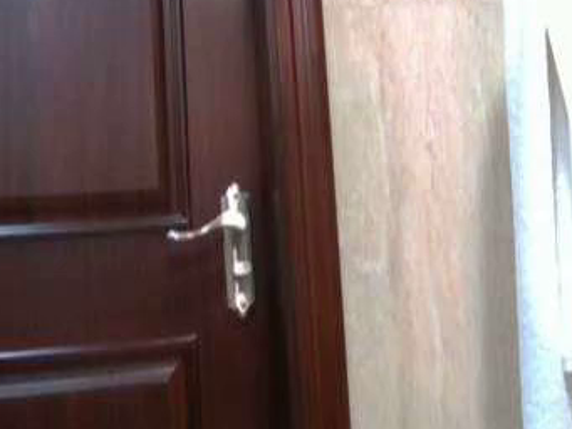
Report the point-to-point distance between the surface at (27, 93) and the surface at (447, 211).
1) 104.7 centimeters 2) 59.8 centimeters
Answer: 2) 59.8 centimeters
From this vantage point, how far off is the surface at (27, 93)?
1) 77.1 centimeters 2) 54.9 centimeters
Answer: 1) 77.1 centimeters
Let me know the depth of the surface at (448, 131).
1) 78.4 centimeters 2) 121.8 centimeters 3) 189.3 centimeters
Answer: 1) 78.4 centimeters
Tell me how far it is between the surface at (36, 161) and the surface at (497, 10).
1) 67.2 centimeters 2) 41.2 centimeters 3) 25.3 centimeters
Answer: 1) 67.2 centimeters
How far from the camera would you say the surface at (36, 161) is?
1) 75.7 centimeters 2) 144.8 centimeters
Answer: 1) 75.7 centimeters
The surface at (497, 10) — depth?
1) 46.0 centimeters 2) 82.5 centimeters 3) 25.7 centimeters
Answer: 2) 82.5 centimeters
Determine whether the surface at (551, 82) or the surface at (447, 211) is closer to the camera.
1) the surface at (447, 211) 2) the surface at (551, 82)
Answer: 2) the surface at (551, 82)
Estimate the true distance between the surface at (448, 131) and the surface at (551, 82).
1) 2.2 centimeters 2) 4.2 centimeters 3) 15.3 centimeters 4) 8.0 centimeters
Answer: 3) 15.3 centimeters
